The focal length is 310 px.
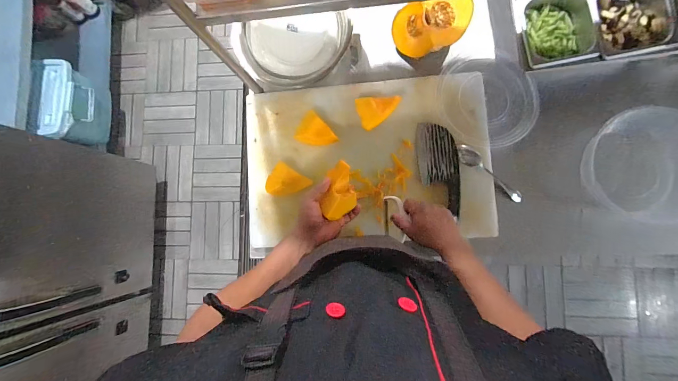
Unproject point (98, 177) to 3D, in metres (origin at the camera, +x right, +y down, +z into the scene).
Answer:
(-0.939, -0.051, 1.200)

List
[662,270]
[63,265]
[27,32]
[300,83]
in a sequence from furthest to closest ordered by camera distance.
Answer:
[662,270] > [27,32] > [63,265] > [300,83]

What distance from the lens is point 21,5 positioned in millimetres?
1274

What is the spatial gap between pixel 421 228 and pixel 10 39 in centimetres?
173.9

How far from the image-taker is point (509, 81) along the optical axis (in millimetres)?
739

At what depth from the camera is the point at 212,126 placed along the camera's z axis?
1.664 meters

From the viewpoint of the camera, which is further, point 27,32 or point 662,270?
point 662,270

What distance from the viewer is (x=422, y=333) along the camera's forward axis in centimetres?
27.5

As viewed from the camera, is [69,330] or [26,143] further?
[69,330]

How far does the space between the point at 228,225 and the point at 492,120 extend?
1317mm

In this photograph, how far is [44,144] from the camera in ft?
3.257

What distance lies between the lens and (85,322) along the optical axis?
1.160 m

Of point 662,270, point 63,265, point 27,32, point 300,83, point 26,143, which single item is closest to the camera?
point 300,83

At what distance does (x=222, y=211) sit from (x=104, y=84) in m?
0.968

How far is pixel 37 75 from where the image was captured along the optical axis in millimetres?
1283

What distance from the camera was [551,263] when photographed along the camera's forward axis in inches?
57.08

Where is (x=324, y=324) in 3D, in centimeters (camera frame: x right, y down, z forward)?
(-1.3, 12.9, 29.4)

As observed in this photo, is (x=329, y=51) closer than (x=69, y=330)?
Yes

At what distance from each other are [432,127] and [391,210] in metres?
0.237

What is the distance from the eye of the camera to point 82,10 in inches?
61.81

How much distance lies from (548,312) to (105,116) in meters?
2.335

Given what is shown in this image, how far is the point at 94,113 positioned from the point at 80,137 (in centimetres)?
15.2

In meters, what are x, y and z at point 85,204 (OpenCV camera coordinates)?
(-0.949, 0.053, 1.152)
